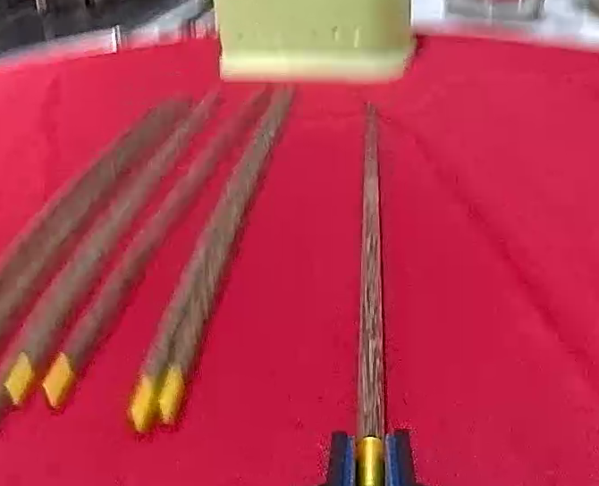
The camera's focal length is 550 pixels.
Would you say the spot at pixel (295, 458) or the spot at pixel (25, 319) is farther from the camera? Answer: the spot at pixel (25, 319)
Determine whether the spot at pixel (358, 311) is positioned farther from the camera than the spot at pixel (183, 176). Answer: no
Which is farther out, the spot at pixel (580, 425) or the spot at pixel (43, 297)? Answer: the spot at pixel (43, 297)
